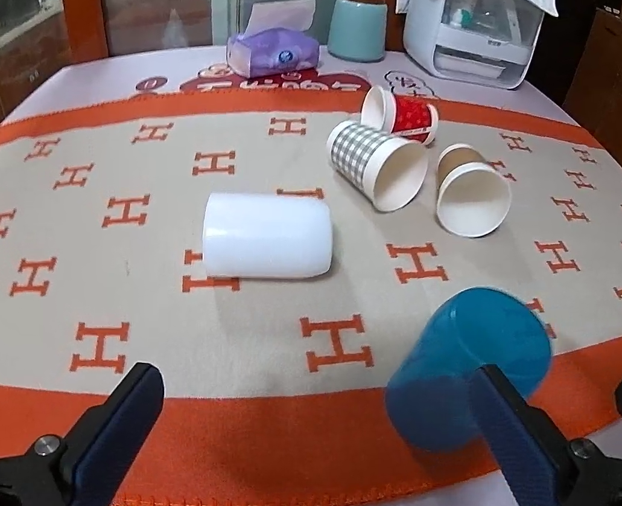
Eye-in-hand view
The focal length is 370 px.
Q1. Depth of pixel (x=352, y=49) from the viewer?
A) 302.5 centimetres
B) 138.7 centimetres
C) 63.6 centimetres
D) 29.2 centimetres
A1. C)

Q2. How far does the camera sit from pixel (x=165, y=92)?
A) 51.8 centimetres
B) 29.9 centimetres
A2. A)

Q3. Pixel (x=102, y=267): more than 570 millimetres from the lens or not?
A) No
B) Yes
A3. A)

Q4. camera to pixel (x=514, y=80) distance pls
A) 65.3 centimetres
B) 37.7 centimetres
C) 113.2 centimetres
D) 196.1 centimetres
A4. A)

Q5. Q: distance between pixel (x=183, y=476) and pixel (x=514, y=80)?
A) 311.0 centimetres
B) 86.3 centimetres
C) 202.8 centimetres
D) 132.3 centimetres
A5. B)

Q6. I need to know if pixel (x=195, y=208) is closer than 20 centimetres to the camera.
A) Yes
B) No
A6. B)

